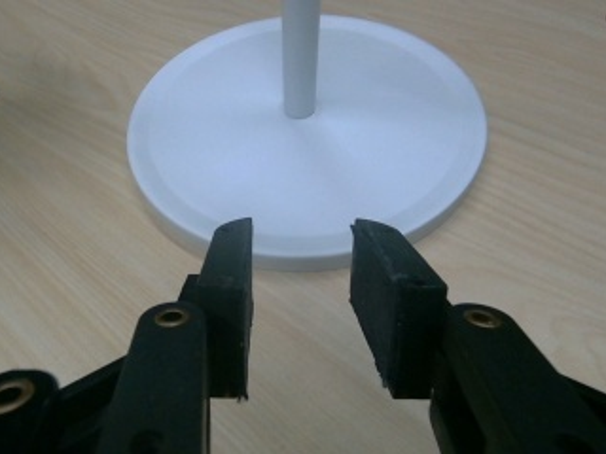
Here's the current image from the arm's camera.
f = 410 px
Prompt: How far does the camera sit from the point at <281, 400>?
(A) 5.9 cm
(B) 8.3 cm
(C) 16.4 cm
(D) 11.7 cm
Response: C

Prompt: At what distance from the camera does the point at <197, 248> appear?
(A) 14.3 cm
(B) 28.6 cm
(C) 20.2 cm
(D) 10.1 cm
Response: C

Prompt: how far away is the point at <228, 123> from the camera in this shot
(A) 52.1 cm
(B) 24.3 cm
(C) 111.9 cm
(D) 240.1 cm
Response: B

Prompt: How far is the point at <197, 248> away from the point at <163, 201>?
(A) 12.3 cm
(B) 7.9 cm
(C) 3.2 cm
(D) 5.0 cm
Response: C

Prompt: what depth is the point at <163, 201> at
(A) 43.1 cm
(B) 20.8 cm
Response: B

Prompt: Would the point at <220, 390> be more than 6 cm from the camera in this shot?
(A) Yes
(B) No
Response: A

